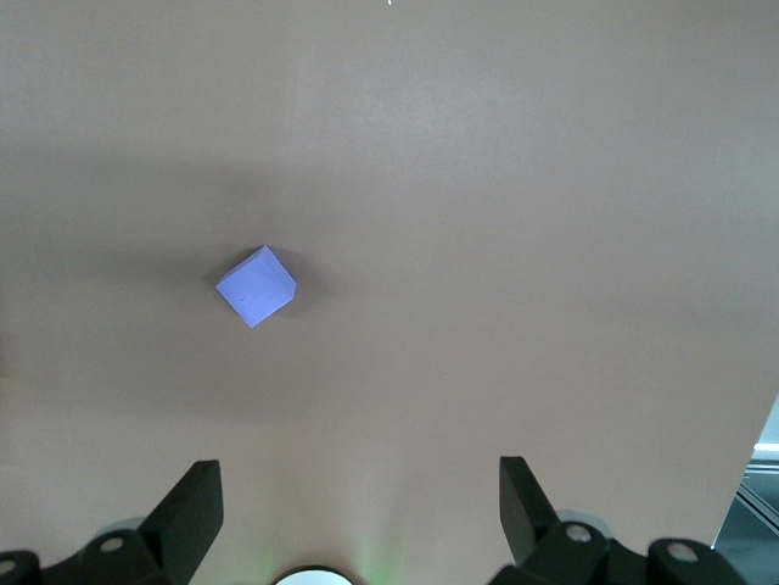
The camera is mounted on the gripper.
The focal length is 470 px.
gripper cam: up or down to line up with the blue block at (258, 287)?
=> Up, in the camera frame.
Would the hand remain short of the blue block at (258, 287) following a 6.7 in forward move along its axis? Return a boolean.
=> true
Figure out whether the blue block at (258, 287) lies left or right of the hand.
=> Left, that's it.
